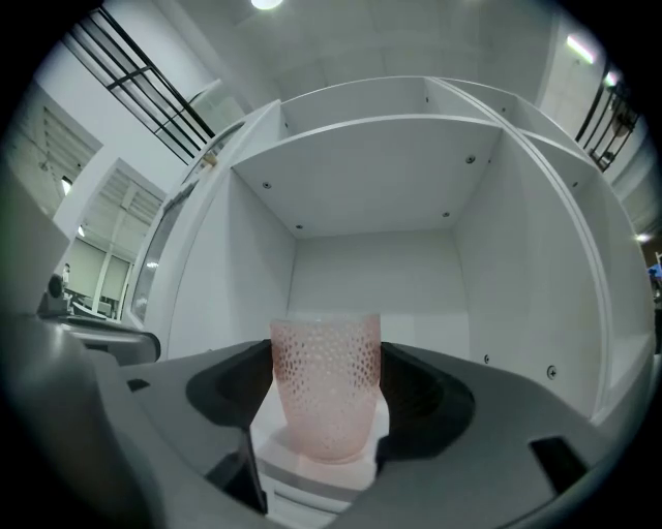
the pink cup seen at (325,394) z-depth: 0.07m
estimated 3D distance, the pink cup seen at (325,394) to the spot at (277,195): 0.29m
depth to the spot at (277,195): 0.26m
deeper of the spot at (441,186) and the spot at (330,123): the spot at (330,123)
nearest pick (the spot at (186,280), the spot at (251,334)): the spot at (186,280)
